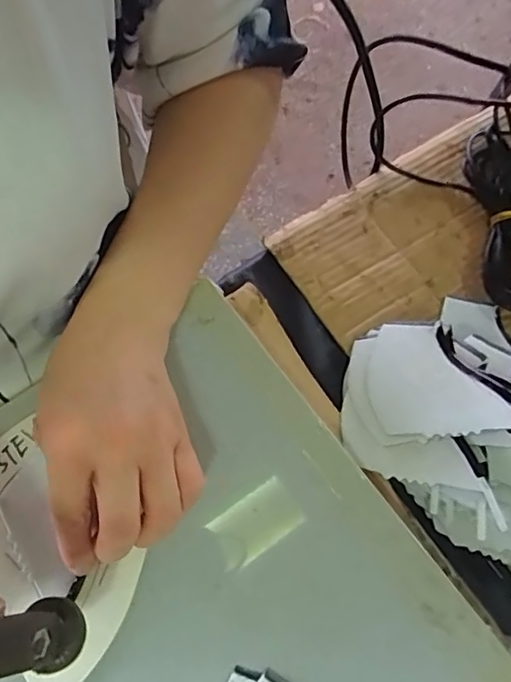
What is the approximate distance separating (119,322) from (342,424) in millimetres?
152

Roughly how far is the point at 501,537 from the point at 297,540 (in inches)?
4.66

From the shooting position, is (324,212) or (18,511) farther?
(324,212)

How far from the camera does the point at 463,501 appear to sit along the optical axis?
299 mm

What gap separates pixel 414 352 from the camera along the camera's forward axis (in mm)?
337

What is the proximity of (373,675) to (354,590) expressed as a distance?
40 millimetres

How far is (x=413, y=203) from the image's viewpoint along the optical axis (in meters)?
0.422

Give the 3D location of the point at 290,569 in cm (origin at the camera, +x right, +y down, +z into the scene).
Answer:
(1.9, 12.5, 28.0)

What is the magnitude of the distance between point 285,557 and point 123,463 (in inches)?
4.40

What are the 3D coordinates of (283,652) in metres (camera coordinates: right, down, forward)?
(0.014, 0.160, 0.260)

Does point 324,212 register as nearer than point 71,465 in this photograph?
No

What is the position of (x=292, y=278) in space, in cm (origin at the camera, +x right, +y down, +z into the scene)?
(2.5, -4.3, 38.7)

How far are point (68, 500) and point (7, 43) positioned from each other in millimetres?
184

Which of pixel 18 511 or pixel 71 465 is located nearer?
pixel 71 465

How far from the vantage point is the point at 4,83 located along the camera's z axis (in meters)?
0.186

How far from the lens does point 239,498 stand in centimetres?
28.8

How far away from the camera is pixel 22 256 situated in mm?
217

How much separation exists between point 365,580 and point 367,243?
0.238 meters

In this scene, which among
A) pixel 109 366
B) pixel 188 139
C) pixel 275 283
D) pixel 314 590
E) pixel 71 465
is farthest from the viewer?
pixel 275 283

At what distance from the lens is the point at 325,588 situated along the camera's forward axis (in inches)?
10.90

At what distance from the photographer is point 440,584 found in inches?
11.00

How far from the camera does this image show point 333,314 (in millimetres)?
378

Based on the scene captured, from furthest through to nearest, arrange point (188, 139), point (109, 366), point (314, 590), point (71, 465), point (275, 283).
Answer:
point (275, 283) → point (188, 139) → point (314, 590) → point (109, 366) → point (71, 465)
